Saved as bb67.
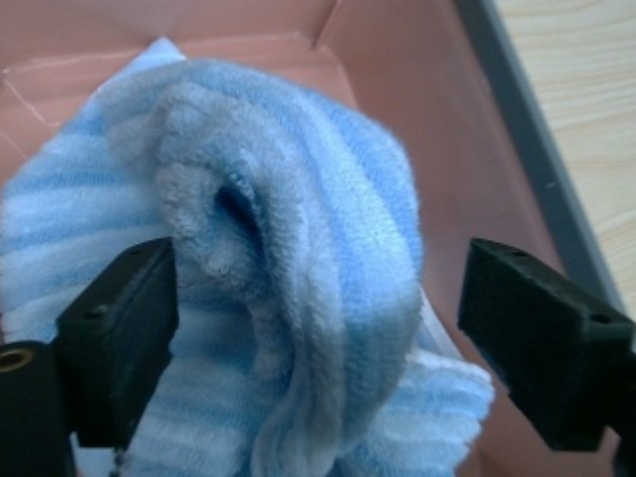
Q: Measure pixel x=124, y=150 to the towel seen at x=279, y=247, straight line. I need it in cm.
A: 7.8
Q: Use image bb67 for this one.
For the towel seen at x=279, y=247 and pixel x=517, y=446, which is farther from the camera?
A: pixel x=517, y=446
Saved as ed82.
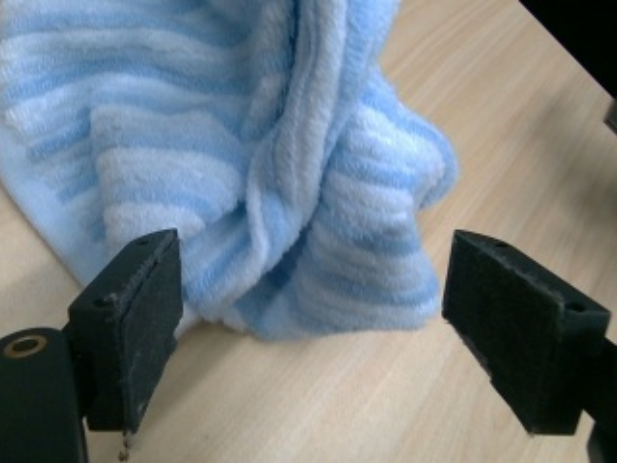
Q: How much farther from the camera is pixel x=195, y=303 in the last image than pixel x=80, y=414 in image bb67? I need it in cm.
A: 6.9
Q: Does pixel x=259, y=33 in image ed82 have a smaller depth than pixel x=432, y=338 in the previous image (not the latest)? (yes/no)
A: yes
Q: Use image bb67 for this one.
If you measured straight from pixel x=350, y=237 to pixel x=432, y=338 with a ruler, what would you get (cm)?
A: 13.1
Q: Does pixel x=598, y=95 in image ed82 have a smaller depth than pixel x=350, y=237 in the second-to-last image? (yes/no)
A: no
